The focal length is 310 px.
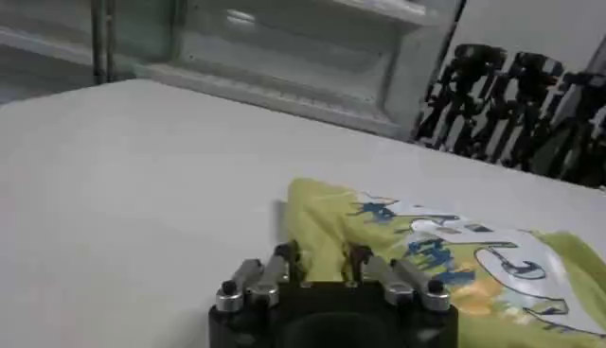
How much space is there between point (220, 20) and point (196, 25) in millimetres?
84

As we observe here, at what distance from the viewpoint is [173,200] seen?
0.226 metres

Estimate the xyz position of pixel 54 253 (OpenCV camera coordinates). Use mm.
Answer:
(-130, 40, 162)

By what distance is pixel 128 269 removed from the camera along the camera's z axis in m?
0.165

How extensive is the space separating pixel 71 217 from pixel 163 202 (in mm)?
53

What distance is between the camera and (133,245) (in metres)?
0.179

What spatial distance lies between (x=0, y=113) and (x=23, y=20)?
961 millimetres

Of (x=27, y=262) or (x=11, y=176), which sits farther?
(x=11, y=176)

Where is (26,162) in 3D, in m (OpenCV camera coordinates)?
(-0.203, -0.012, 0.227)

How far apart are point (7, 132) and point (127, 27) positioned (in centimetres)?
86.0

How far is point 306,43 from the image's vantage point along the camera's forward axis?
1.043 metres

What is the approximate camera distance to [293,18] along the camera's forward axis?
1.016 meters

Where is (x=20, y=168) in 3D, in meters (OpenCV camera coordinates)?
(-0.200, -0.006, 0.218)

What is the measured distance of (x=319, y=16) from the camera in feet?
3.298

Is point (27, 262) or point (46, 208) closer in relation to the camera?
point (27, 262)

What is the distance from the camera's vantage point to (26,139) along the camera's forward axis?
0.254 meters

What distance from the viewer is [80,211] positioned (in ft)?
0.638

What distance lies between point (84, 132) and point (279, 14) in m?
0.889

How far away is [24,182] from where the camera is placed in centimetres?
20.6

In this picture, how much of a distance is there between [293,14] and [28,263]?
103.6 cm
